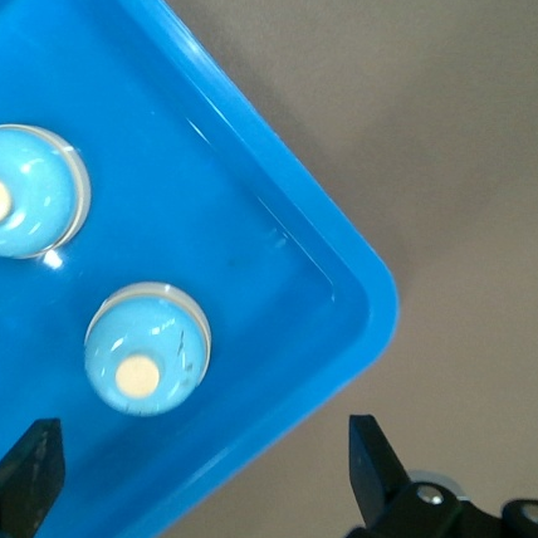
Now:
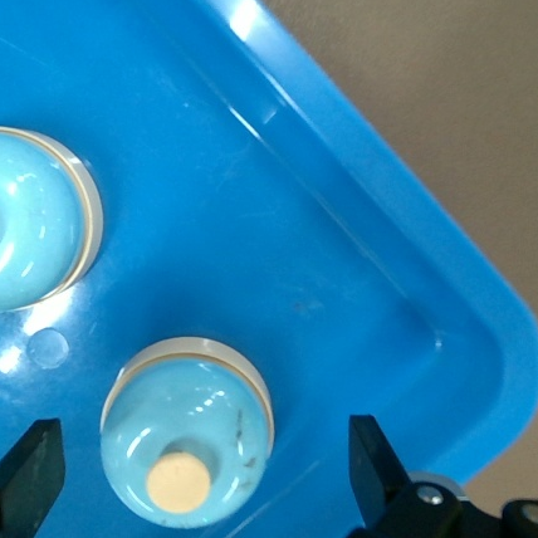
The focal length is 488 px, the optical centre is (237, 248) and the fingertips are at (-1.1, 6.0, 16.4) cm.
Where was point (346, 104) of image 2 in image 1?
[262, 122]
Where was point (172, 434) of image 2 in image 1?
[135, 345]
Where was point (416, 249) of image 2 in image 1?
[308, 224]
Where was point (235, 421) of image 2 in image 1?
[179, 338]
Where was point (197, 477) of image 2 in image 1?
[151, 373]
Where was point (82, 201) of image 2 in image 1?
[75, 180]
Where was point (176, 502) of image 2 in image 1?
[135, 389]
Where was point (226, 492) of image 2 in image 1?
[172, 387]
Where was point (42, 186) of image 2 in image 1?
[47, 168]
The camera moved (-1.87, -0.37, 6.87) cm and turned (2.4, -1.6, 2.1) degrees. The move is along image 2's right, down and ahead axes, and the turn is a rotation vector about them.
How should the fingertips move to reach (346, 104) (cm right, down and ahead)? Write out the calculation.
In image 1: (262, 122)
Lens distortion: small
Without the rotation = (262, 122) rotated by (-2.4, 1.6, -2.1) degrees = (271, 142)
Parallax in x = 271 - 346 = -75 px
Pixels from centre = 271 - 237 = 34 px
Depth = (focal length * move right - pixels from centre * move ahead) / parallax = (488 * (-1.87) - 34 * 6.87) / (-75) = (-912.56 - 233.58) / (-75) = -1146.14 / (-75) = 15.3 cm
Right of the camera = (x - centre x) * depth / focal length = (346 - 237) * 15.3 / 488 = 3.4 cm
Down from the camera = (y - centre y) * depth / focal length = (104 - 248) * 15.3 / 488 = -4.5 cm
From the fingertips = (right, down, depth) - fingertips = (3.4, -4.5, 15.3) - (-1.1, 6.0, 16.4) = (4.5, -10.5, -1.1) cm
If I closed now, would that point be between the fingertips? no
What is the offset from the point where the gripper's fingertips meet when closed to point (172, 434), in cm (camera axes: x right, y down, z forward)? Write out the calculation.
In image 1: (135, 345)
Lens distortion: small
Without the rotation = (135, 345) rotated by (-2.4, 1.6, -2.1) degrees = (152, 369)
Parallax in y = 369 - 434 = -65 px
Pixels from centre = 369 - 248 = 121 px
Depth = (focal length * move down - pixels from centre * move ahead) / parallax = (488 * (-0.37) - 121 * 6.87) / (-65) = (-180.56 - 831.27) / (-65) = -1011.83 / (-65) = 15.6 cm
Right of the camera = (x - centre x) * depth / focal length = (172 - 237) * 15.6 / 488 = -2.1 cm
Down from the camera = (y - centre y) * depth / focal length = (434 - 248) * 15.6 / 488 = 5.9 cm
From the fingertips = (right, down, depth) - fingertips = (-2.1, 5.9, 15.6) - (-1.1, 6.0, 16.4) = (-1.0, -0.1, -0.8) cm
If I closed now, would that point be between the fingertips? yes
